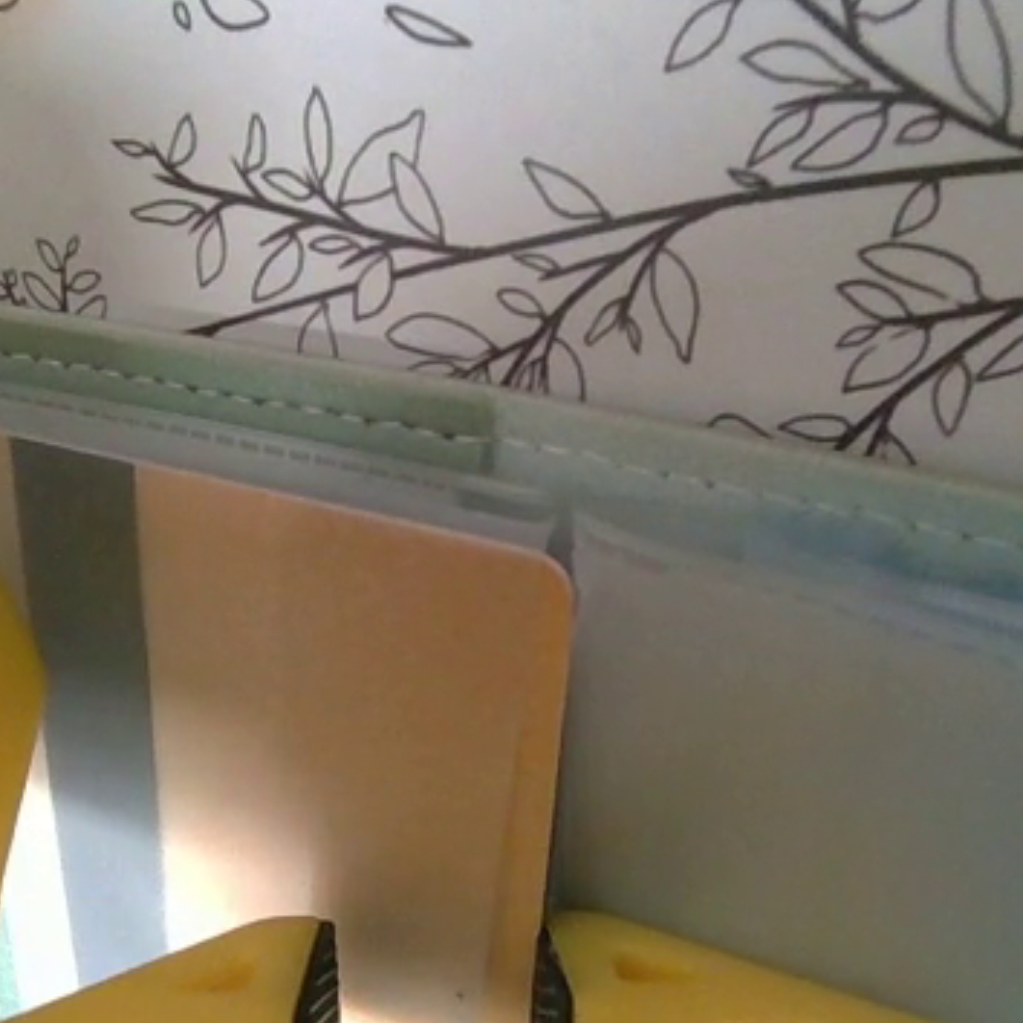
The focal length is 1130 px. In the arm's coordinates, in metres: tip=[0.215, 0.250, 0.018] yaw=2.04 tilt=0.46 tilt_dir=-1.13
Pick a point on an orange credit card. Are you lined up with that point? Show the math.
Orange credit card: pixel (322, 709)
Where the gripper would land: (430, 963)
Gap right in the image ≈ -0.009 m
Gap up in the image ≈ 0.022 m
Image right, in the arm's axes = (cos(yaw), sin(yaw)) = (cos(2.04), sin(2.04)) = (-0.452, 0.892)
Image up, in the arm's axes = (-sin(yaw), cos(yaw)) = (-0.892, -0.452)
Move = gap right * image right + gap up * image up = -0.009 * (-0.452, 0.892) + 0.022 * (-0.892, -0.452) = (-0.016, -0.018) m
Target = tip + move = (0.215, 0.250) + (-0.016, -0.018) = (0.199, 0.232) m
Distance to move = sqrt((-0.016)^2 + (-0.018)^2) = 0.024 m
Lined up (within 0.02 m)? 0.024 >= 0.02, so no
